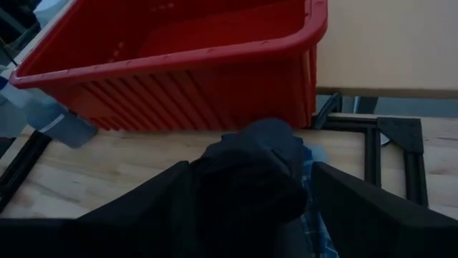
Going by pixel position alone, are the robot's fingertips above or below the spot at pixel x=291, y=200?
above
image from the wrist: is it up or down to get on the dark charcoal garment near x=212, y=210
down
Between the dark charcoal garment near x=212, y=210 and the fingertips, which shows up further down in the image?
the dark charcoal garment near x=212, y=210
